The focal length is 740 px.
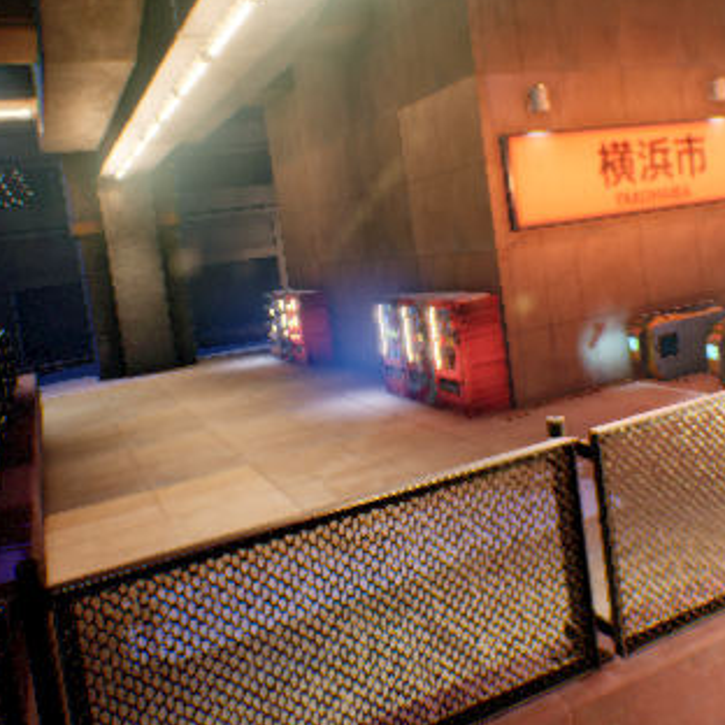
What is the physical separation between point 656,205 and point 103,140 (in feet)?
45.7

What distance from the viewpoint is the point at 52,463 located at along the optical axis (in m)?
14.0

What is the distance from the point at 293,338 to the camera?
2145 centimetres

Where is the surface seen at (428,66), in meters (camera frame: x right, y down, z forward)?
(1.25, -5.61, 13.42)

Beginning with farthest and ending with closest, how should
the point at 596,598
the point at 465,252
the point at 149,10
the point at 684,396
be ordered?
the point at 465,252, the point at 684,396, the point at 149,10, the point at 596,598

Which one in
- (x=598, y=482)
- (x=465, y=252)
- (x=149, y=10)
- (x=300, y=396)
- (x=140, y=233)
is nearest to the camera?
(x=598, y=482)

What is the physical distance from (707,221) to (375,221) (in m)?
7.05

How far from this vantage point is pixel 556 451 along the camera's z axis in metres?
3.69

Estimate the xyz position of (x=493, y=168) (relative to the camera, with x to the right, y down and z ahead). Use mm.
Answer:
(2273, -3396, 12478)

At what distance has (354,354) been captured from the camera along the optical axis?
19.7m

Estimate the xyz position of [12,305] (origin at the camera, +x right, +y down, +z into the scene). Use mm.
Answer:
(-15057, -2643, 32350)

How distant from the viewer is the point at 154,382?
71.8 ft

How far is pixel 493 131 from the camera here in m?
12.4

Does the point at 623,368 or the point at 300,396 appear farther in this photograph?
the point at 300,396

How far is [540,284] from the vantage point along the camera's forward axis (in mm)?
13085

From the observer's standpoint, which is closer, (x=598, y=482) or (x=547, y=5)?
(x=598, y=482)

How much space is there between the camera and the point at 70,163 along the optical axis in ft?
73.4

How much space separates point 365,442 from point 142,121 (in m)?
7.85

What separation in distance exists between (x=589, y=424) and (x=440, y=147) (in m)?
5.77

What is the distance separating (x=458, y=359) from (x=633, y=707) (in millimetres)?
9166

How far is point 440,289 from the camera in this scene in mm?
14740

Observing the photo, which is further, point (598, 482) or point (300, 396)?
point (300, 396)

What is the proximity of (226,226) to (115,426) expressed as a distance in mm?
21004
